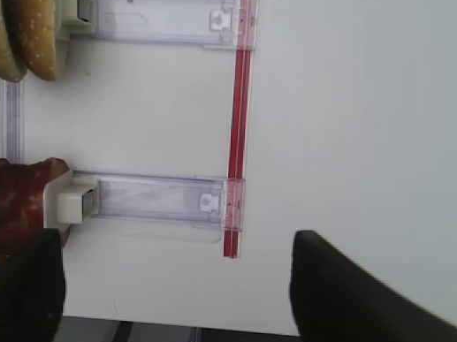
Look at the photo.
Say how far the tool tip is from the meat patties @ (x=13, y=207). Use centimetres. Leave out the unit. 17.7
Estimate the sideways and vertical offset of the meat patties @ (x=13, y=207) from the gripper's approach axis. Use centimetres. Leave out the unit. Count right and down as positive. (-10.0, 5.9)
